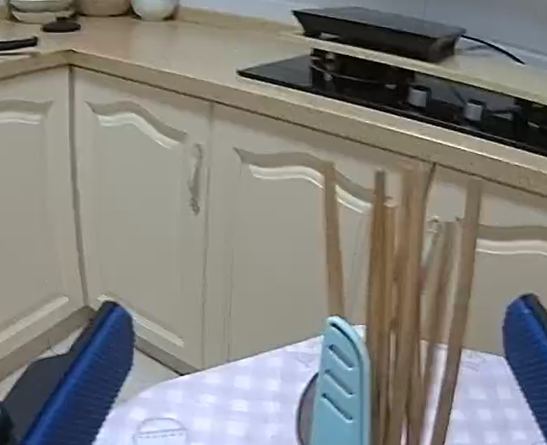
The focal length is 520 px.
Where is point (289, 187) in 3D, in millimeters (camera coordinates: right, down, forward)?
(28, -60, 898)

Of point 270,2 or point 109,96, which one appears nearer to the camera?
point 109,96

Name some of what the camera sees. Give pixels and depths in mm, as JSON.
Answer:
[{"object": "hob", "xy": [438, 100], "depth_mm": 845}, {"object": "pale checked towel", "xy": [210, 444], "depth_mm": 343}, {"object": "light-blue sheathed knife", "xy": [336, 428], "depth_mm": 200}]

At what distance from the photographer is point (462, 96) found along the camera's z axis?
0.821m

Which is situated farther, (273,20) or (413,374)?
(273,20)

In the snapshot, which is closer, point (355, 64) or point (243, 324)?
point (355, 64)

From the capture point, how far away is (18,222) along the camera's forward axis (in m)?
1.090

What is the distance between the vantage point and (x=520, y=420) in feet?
1.210

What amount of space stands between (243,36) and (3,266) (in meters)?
0.838

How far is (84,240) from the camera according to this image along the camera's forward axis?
128.5 cm

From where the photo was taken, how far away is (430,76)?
0.838 meters

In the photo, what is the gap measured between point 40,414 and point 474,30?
128.8 cm

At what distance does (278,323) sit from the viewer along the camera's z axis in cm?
103.8

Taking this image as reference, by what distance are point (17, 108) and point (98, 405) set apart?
41.56 inches

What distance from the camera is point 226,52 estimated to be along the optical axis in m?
1.125

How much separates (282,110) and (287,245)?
0.822ft

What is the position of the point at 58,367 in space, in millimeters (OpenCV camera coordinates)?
(-43, 29, 95)

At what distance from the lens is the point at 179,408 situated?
0.370 meters
